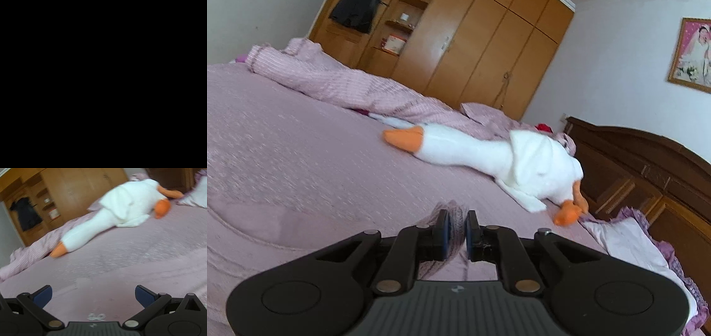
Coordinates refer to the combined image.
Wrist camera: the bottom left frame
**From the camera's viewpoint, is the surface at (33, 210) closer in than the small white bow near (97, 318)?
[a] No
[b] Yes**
a

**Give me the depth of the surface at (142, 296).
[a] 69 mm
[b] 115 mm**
b

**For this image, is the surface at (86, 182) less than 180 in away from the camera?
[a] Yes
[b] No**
a

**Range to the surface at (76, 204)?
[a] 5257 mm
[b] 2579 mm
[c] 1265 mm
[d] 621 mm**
b

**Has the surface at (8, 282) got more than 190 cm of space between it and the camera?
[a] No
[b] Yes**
a

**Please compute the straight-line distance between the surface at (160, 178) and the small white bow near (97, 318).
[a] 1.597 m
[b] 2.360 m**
a

